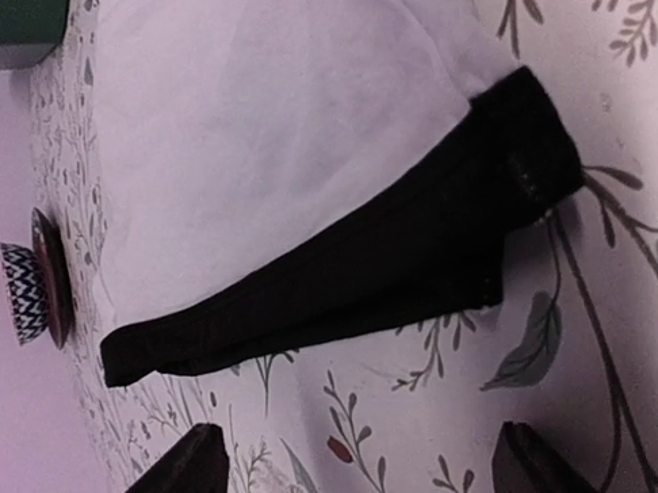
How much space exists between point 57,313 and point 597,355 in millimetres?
476

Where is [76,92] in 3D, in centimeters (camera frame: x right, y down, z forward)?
(-20.6, -12.0, 32.1)

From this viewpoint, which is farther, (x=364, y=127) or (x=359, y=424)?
(x=359, y=424)

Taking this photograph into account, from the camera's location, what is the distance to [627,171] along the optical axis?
69 mm

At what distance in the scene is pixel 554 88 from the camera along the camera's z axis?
3.00 inches

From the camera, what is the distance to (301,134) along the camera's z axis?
0.396 feet

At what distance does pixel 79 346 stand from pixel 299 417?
1.295 ft

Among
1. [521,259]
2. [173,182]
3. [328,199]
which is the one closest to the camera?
[521,259]

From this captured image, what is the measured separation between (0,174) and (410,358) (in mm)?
638

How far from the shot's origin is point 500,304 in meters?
0.093

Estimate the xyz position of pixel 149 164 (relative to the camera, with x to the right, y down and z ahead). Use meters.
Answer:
(-0.070, -0.031, 0.168)

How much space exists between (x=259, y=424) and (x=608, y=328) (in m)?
0.141

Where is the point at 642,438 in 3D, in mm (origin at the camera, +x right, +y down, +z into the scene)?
(61, 40, 72)

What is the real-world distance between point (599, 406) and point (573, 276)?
1.11 inches

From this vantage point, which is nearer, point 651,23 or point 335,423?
point 651,23

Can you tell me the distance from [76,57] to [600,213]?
38.2cm

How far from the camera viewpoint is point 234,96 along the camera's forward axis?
0.444 feet

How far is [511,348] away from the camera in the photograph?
3.64 inches

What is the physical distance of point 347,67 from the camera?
0.106m

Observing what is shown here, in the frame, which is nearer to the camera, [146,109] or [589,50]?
[589,50]

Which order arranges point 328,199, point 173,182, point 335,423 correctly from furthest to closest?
point 173,182
point 335,423
point 328,199

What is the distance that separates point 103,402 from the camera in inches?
15.89

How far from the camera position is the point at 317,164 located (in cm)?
12.0
